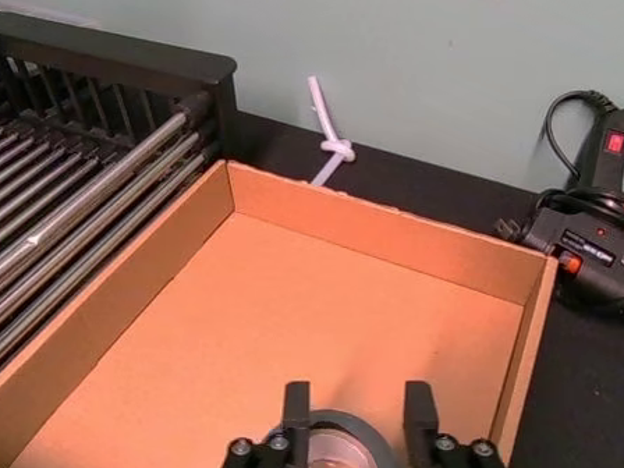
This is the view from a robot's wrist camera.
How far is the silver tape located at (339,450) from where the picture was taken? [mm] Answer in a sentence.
The estimated depth of the silver tape located at (339,450) from the camera is 231 mm.

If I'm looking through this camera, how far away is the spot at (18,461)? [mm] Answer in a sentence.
The z-distance from the camera to the spot at (18,461) is 246 mm.

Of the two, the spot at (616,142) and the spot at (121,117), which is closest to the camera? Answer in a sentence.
In the comparison between the spot at (616,142) and the spot at (121,117), the closer to the camera is the spot at (616,142).

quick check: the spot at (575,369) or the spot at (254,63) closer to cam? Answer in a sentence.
From the camera's viewpoint, the closer of the spot at (575,369) and the spot at (254,63) is the spot at (575,369).

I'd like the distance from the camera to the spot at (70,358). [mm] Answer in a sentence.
From the viewpoint of this photo, the spot at (70,358) is 262 mm away.

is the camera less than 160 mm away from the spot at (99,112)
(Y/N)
N

